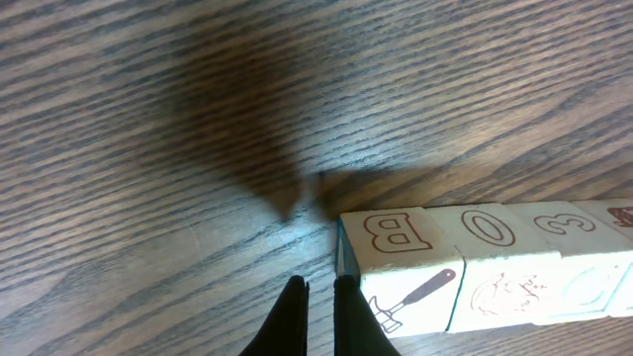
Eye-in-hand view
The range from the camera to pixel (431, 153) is 4in.
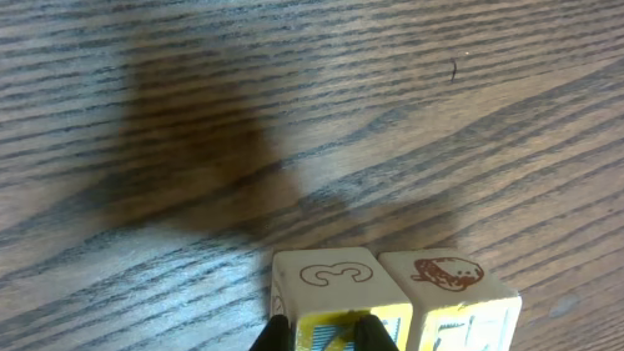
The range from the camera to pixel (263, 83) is 4in.
